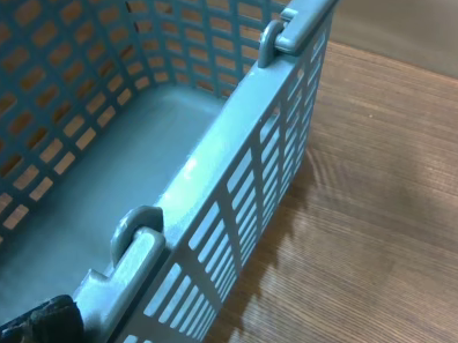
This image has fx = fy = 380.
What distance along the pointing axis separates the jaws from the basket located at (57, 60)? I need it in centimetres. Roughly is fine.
31
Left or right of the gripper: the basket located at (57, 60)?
left
